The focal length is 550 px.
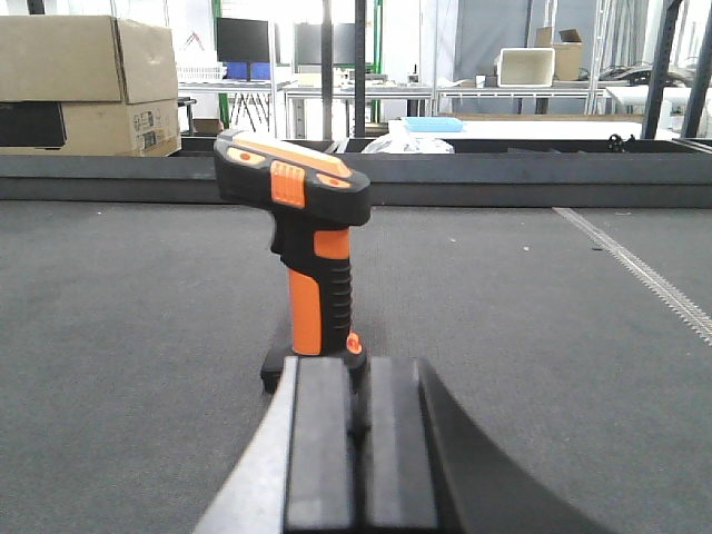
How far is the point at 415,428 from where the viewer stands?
98 millimetres

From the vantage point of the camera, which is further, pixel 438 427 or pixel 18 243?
pixel 18 243

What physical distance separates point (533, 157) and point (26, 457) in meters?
0.80

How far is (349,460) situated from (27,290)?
24.34 inches

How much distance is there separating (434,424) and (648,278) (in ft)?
2.04

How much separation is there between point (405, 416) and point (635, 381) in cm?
40.1

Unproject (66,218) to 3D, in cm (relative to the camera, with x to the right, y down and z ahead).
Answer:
(-44.9, -5.2, 86.0)

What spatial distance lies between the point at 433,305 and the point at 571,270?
0.20 metres

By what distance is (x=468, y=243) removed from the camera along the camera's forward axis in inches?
29.48

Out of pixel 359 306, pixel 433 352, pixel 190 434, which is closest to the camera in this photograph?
pixel 190 434

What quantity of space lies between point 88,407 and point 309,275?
186mm

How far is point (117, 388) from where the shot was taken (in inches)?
16.52

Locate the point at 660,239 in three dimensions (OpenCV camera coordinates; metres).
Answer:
(0.417, -0.017, 0.757)

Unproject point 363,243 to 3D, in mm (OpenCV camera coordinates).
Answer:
(11, -12, 745)

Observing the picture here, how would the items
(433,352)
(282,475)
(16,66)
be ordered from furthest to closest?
(16,66), (433,352), (282,475)

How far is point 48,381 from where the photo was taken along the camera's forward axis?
431 mm

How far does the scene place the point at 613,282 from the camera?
2.043 ft

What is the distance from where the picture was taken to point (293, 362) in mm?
114

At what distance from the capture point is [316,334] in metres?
0.41

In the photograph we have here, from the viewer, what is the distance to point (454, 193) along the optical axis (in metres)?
0.93

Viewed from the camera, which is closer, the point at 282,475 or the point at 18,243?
the point at 282,475

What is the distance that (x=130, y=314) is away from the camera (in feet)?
1.78

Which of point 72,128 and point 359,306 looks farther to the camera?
point 72,128
